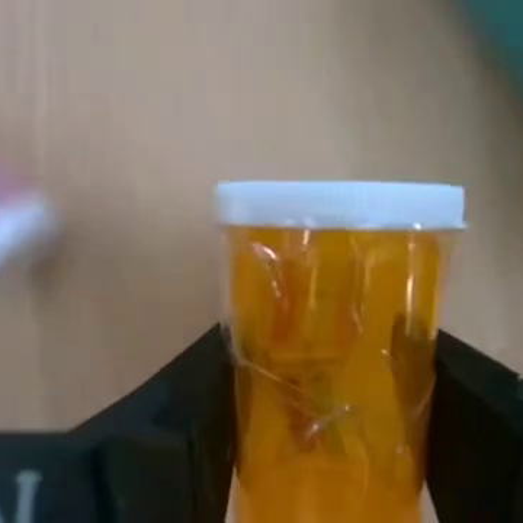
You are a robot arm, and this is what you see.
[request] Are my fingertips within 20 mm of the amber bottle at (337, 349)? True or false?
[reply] false
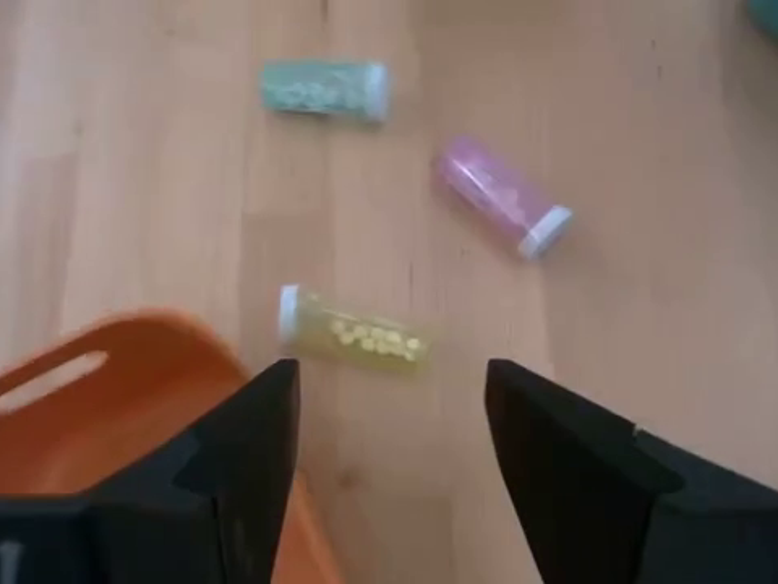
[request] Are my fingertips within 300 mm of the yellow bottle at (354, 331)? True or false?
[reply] true
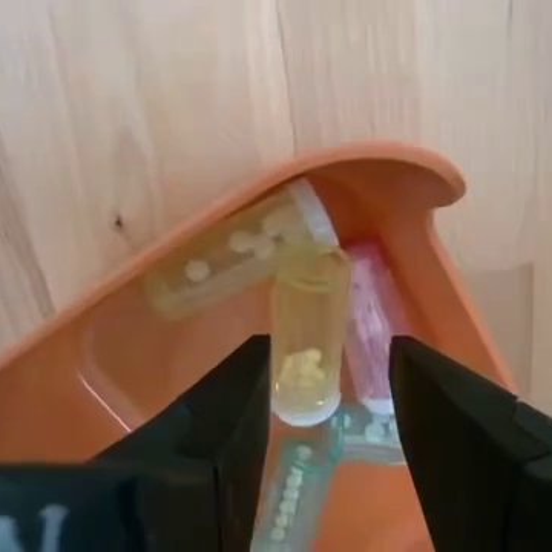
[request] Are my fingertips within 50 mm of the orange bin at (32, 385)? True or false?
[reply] false
